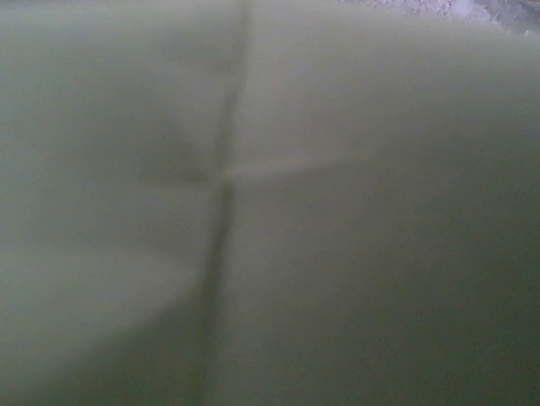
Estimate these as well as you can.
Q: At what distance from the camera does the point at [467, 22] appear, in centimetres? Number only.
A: 19.7
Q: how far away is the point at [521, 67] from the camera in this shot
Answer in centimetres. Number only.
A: 20.3
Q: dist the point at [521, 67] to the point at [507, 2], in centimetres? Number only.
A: 3.7
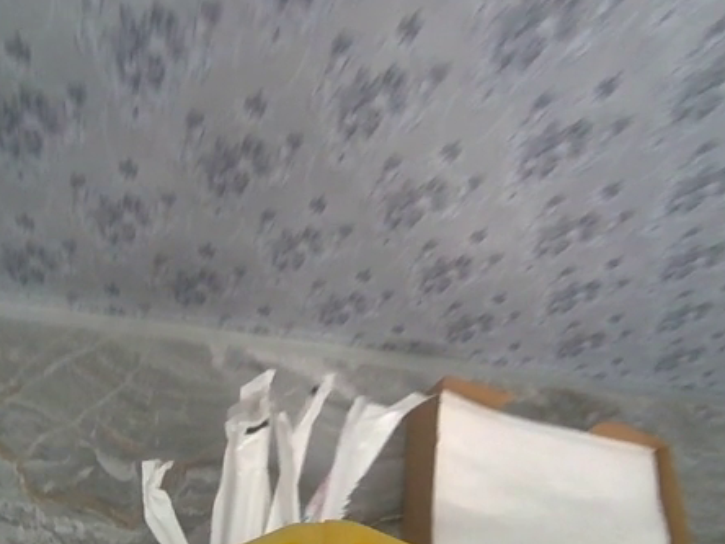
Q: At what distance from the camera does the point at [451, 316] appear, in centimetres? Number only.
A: 53.4
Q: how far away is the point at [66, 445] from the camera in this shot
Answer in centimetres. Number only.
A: 40.0
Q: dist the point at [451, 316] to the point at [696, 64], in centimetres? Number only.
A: 25.3
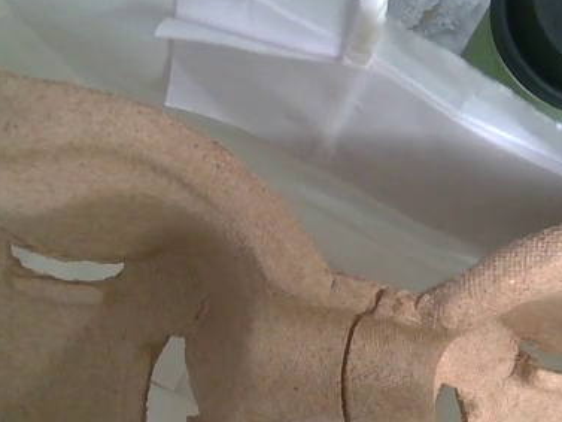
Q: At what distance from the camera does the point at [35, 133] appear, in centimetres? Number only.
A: 7.3
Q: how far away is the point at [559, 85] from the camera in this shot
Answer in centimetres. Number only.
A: 24.8
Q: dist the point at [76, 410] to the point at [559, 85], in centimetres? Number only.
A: 23.1
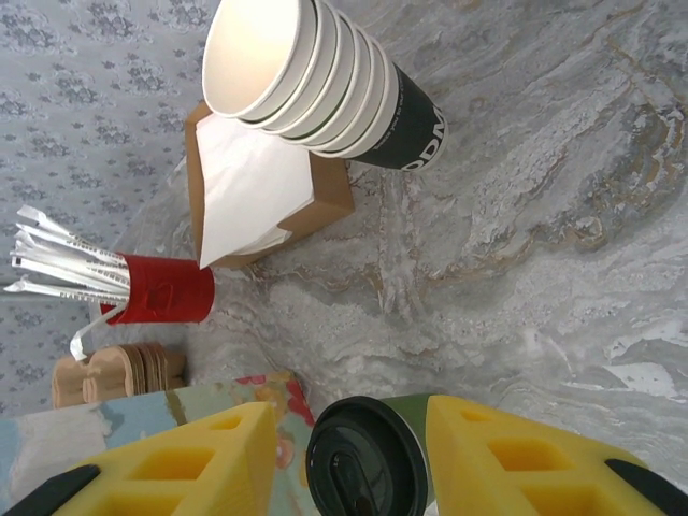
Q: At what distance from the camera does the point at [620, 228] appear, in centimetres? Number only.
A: 27.5
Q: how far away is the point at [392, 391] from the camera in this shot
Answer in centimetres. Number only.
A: 38.1
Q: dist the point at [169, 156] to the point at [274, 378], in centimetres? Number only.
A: 44.6
